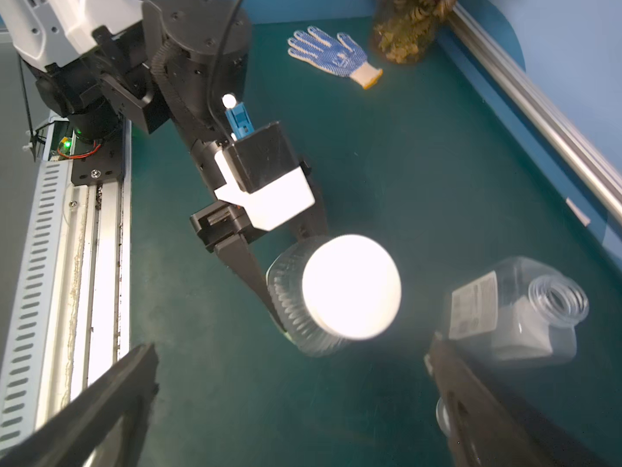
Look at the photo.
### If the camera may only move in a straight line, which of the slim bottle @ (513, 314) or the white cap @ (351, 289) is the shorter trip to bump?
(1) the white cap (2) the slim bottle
1

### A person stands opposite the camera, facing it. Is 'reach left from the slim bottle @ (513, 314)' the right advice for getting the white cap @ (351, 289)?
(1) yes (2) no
2

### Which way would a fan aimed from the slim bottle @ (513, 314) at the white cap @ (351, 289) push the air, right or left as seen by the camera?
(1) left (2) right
1

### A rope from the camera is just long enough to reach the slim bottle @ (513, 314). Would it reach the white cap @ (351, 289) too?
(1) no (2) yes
2

